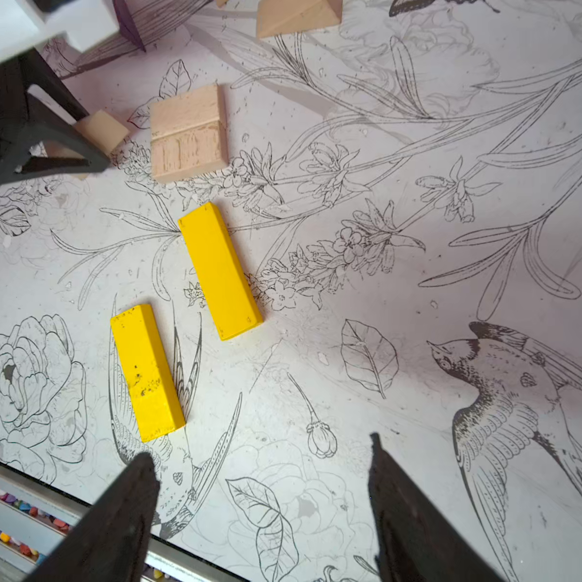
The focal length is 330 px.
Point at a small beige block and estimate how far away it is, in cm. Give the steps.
Location: (188, 118)
Edges: (184, 93), (190, 177)
Size in pixels = √((190 - 184)² + (177 - 93)²) = 84 px
Real size ≈ 6.1 cm
Distance from the camera = focal length × real size / size in pixels = 330 × 6.1 / 84 = 24.0 cm
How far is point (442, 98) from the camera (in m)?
0.215
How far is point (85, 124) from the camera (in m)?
0.255
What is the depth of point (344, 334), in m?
0.219
